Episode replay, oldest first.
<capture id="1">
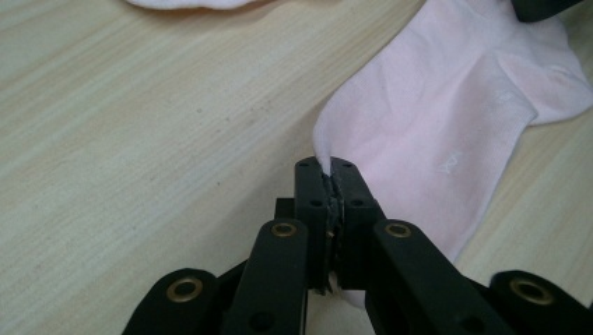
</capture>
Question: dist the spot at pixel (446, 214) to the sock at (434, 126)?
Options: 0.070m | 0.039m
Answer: 0.039m

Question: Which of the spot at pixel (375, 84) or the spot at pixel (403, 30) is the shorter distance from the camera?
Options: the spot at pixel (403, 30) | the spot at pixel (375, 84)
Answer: the spot at pixel (375, 84)

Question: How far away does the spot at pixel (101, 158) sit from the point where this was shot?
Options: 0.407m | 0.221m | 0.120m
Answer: 0.120m

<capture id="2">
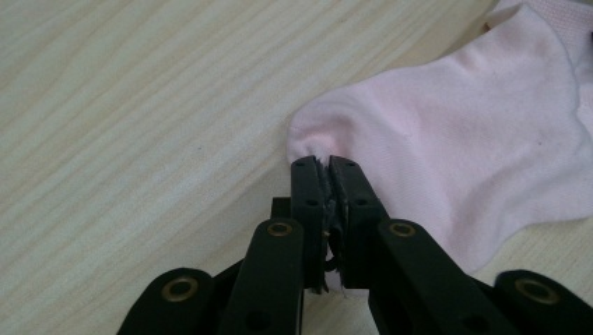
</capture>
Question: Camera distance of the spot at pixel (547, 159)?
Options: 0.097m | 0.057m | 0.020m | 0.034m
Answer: 0.097m

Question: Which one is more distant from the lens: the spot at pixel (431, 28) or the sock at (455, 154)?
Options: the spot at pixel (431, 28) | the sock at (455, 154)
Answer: the spot at pixel (431, 28)

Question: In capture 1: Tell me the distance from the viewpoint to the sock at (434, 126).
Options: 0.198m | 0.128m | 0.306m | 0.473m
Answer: 0.128m

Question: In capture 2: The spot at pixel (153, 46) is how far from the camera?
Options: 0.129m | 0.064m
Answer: 0.129m

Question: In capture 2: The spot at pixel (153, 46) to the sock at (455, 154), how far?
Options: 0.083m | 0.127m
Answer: 0.127m

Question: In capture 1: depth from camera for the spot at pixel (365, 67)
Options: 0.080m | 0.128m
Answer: 0.128m

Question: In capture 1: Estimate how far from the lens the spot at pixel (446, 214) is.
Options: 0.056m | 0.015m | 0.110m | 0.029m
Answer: 0.110m

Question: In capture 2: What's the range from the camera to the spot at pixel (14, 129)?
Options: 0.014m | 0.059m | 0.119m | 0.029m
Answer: 0.119m

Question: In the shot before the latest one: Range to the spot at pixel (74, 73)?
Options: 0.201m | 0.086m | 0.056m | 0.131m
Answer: 0.131m

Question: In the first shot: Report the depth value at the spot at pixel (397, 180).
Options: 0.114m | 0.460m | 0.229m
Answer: 0.114m

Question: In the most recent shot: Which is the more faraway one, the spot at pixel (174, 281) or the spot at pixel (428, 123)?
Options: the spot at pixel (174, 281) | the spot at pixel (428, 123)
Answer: the spot at pixel (428, 123)

